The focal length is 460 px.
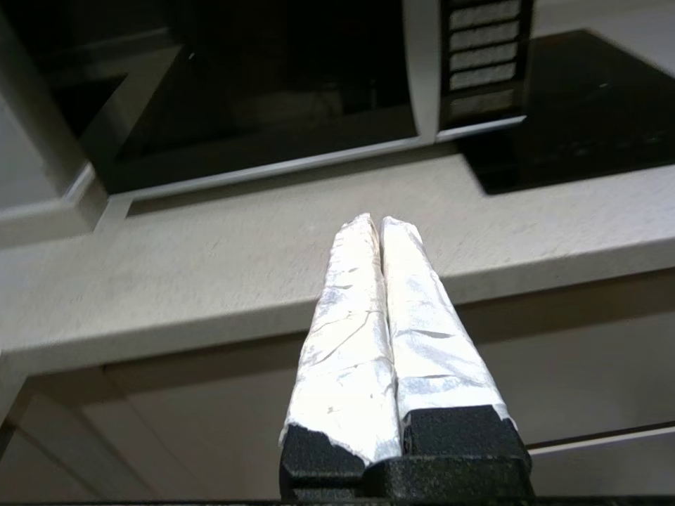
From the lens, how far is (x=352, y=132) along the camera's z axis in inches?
19.84

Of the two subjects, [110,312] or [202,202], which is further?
[202,202]

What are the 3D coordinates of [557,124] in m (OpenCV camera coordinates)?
(0.261, -0.153, 0.545)

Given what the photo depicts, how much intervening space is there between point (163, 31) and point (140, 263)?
228mm

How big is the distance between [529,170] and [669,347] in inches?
9.67

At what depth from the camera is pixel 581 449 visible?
2.000ft

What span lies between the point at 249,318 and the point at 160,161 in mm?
219

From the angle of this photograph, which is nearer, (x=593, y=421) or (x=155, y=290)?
(x=155, y=290)

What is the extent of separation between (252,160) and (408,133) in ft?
0.58

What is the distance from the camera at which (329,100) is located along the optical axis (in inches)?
18.88

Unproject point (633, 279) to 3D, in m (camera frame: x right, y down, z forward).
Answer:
(0.273, 0.025, 0.424)

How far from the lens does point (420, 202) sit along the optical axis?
1.590 feet

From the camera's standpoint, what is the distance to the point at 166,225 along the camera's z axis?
1.724ft

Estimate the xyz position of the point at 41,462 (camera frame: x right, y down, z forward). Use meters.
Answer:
(-0.311, 0.220, 0.469)

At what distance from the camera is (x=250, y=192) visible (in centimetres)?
55.2

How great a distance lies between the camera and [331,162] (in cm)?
52.8

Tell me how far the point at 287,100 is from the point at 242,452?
43.0 centimetres

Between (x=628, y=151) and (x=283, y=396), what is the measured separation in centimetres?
45.2

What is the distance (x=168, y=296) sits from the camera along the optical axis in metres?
0.43

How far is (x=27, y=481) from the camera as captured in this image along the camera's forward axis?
0.44 m
